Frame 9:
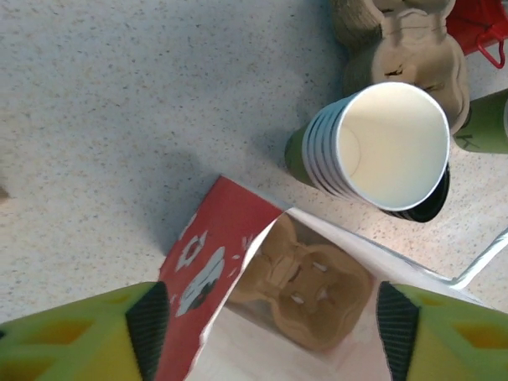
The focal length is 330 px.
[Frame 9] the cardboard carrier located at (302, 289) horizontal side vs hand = right
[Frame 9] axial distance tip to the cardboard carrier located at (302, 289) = 198 mm
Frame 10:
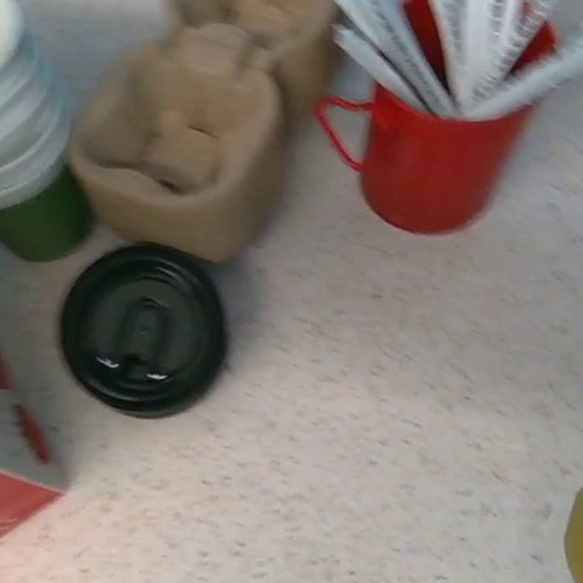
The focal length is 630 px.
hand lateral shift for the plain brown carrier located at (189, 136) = left: 37 mm
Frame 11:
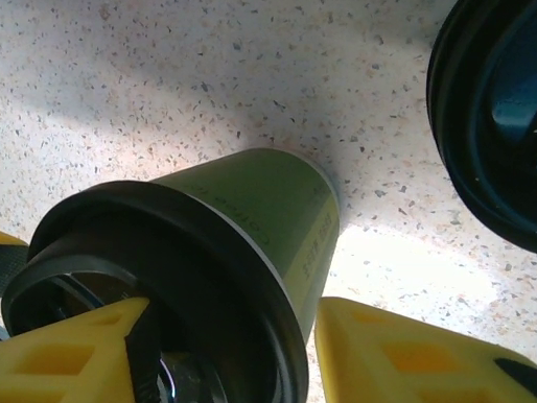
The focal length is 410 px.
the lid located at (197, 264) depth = 92 mm
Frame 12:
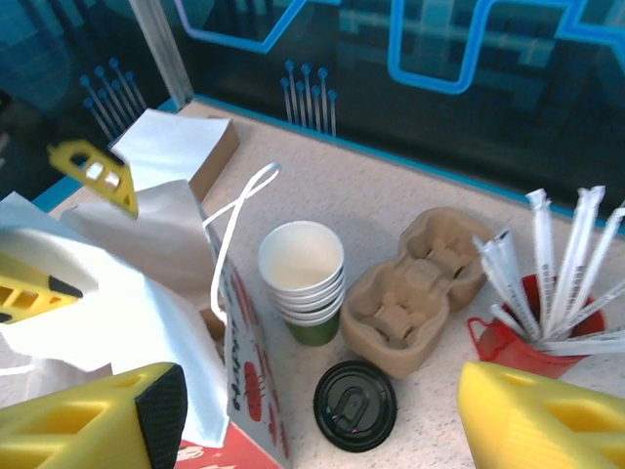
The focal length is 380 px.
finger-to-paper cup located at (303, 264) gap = 313 mm
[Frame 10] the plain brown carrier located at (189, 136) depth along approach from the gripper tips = 309 mm
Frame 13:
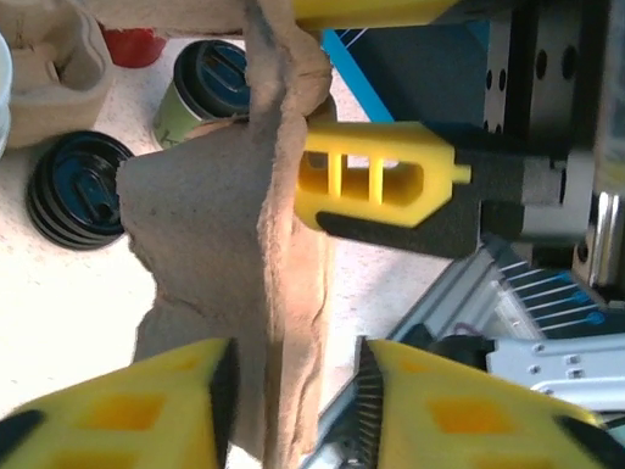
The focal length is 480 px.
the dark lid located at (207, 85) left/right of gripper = left
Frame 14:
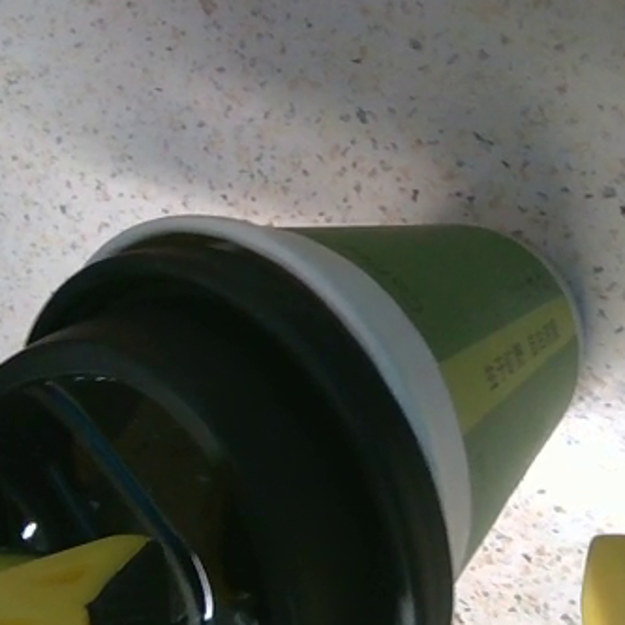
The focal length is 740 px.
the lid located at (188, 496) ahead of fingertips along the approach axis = 10 mm
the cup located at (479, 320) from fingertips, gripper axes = right: 21 mm / up: 6 mm / forward: 57 mm
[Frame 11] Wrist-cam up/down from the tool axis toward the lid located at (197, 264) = up
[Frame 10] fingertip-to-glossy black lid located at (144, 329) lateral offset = left: 59 mm
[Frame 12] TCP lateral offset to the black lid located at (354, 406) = right: 42 mm
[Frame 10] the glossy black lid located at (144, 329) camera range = 349 mm
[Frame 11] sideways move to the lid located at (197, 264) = left: 9 mm
